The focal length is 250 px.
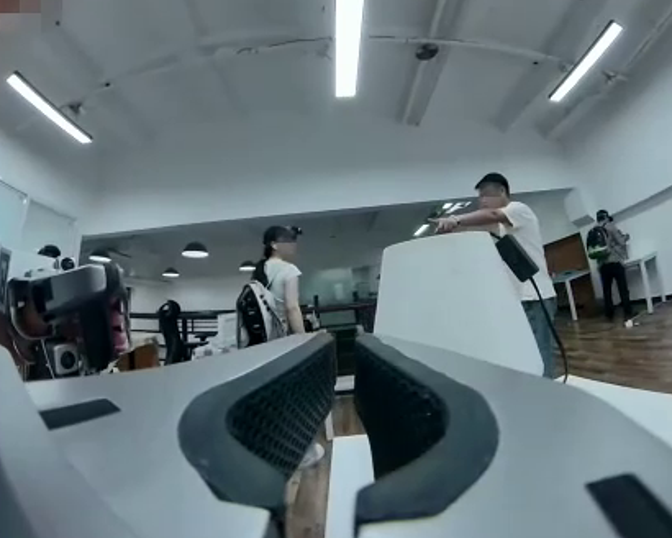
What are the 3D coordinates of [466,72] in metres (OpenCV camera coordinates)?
(1.716, -2.474, 2.343)

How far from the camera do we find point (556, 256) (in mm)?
3904

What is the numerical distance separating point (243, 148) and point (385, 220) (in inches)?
119.52

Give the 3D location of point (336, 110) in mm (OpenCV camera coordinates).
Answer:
(-2, -2312, 3173)

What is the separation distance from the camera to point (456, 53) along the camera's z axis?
2.045 m

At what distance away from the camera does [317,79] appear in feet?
8.483

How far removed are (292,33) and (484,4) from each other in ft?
6.901

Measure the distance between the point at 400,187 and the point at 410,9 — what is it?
7.205ft

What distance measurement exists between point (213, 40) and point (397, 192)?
3.001 metres

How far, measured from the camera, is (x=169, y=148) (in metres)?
3.312

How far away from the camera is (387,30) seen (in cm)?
186.0

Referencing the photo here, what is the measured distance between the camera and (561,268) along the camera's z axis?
3.838 metres

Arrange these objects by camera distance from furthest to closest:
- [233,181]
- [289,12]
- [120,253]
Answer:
1. [120,253]
2. [233,181]
3. [289,12]

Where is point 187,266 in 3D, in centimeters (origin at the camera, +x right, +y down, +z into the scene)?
(-383.7, 5.1, 600.6)

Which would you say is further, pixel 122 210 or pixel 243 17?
pixel 122 210

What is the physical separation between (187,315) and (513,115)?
5563 mm

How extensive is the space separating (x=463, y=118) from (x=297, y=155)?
276.5cm

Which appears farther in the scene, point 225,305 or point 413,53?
point 225,305

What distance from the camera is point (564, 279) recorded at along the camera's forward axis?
3415 mm

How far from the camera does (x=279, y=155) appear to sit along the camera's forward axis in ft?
10.722

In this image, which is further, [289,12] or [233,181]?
[233,181]

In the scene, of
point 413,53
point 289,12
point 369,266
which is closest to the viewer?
point 289,12

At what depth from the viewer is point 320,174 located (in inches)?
127.81
